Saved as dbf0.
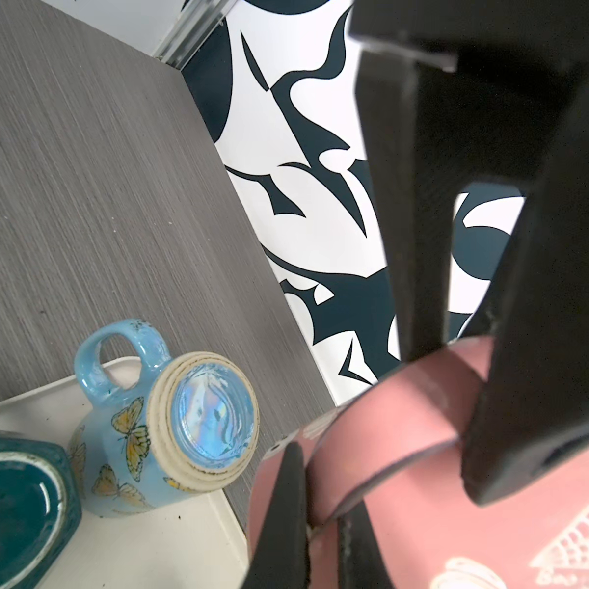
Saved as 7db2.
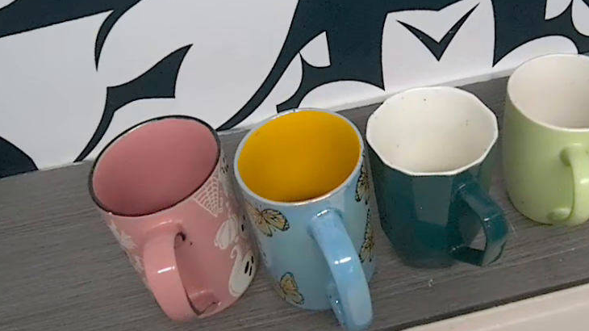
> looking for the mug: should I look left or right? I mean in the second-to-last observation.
left
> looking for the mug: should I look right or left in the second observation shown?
right
